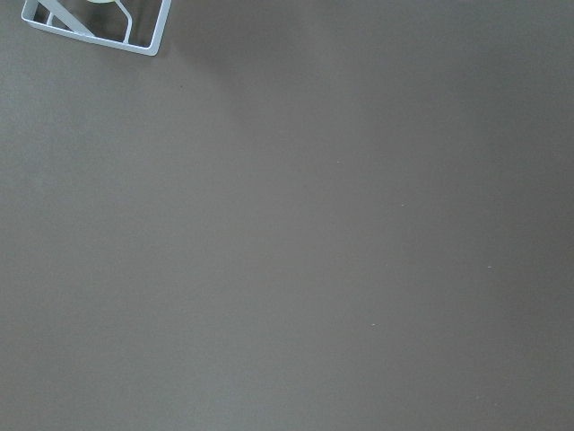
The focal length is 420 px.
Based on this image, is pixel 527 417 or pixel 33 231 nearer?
pixel 527 417

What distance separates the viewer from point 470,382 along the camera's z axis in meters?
0.362

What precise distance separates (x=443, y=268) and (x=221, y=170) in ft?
0.716

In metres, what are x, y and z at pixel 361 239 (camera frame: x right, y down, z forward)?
(0.067, 0.019, 0.374)

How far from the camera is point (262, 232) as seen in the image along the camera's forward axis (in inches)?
14.97

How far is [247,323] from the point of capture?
14.86 inches

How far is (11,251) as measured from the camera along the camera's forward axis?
0.396 m

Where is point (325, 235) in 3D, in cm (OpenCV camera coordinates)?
(3.4, 1.6, 37.6)

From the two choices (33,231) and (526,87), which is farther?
(33,231)

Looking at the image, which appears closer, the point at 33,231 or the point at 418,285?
the point at 418,285

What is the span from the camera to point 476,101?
37.2 cm

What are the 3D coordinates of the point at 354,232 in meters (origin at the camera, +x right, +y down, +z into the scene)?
(0.060, 0.013, 0.375)

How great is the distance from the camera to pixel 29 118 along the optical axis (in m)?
0.401

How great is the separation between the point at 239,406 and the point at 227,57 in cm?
31.9

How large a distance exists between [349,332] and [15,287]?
31.5 centimetres

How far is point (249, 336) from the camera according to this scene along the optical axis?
0.377m

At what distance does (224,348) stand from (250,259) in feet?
0.277

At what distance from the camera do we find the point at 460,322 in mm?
365

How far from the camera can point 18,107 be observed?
0.402 meters

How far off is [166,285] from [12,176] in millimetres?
185

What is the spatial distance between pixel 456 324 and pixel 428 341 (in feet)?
0.095
